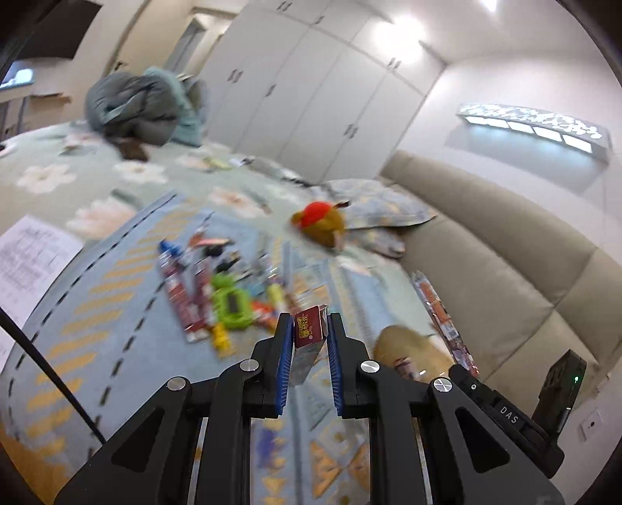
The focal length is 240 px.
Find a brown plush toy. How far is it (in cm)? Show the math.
Location: (320, 222)
Opposite edges: (291, 221), (344, 227)
Apparent span = sqrt((344 - 291)^2 + (227 - 221)^2) = 53 px
True span: about 18.0 cm
Depth = focal length * true span / apparent span = 240 * 18.0 / 53 = 81.5 cm
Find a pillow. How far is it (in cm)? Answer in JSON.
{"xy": [376, 204], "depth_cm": 105.6}
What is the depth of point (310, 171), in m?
2.269
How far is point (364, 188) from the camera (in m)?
1.231
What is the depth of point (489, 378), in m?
0.488
